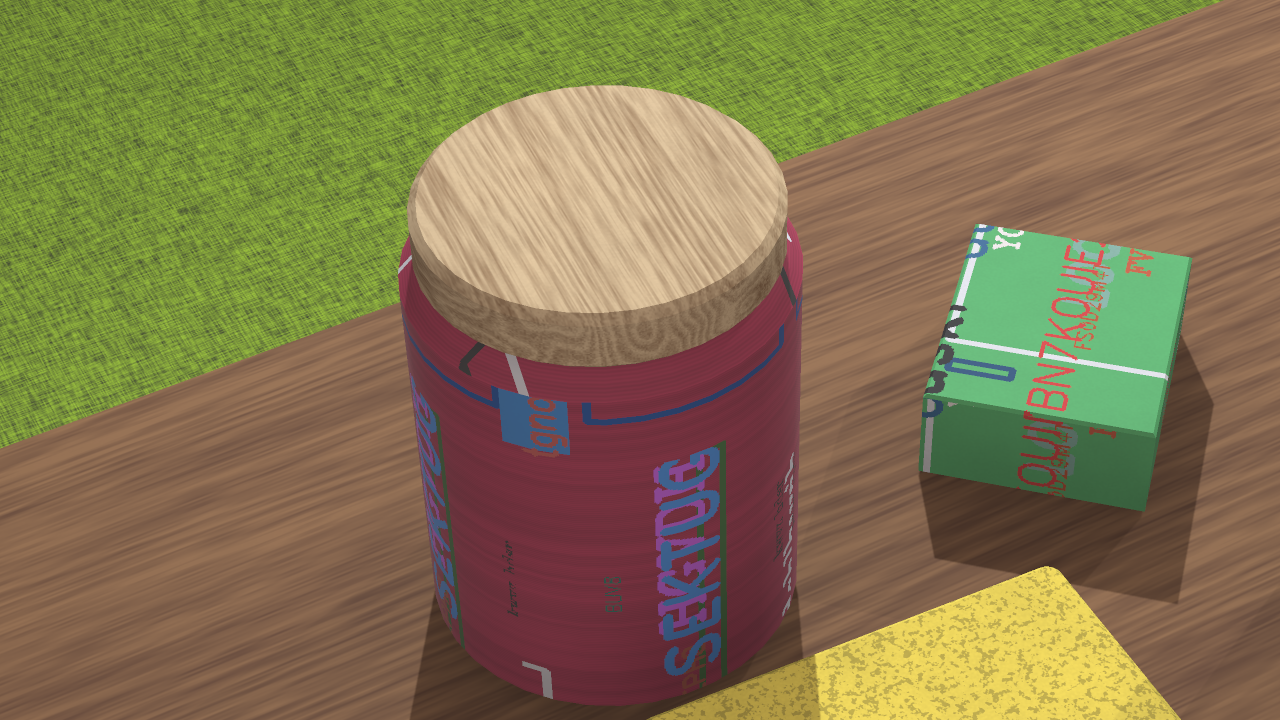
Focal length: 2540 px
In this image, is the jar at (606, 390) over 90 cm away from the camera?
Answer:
No
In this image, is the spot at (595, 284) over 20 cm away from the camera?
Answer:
Yes
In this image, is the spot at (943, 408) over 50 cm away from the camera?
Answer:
Yes
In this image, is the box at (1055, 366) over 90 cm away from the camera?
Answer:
No
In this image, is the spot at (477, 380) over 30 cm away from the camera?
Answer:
Yes
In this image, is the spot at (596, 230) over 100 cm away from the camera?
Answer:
No
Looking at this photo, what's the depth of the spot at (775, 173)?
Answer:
55.1 cm
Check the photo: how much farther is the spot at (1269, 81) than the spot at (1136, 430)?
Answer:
15.0 cm
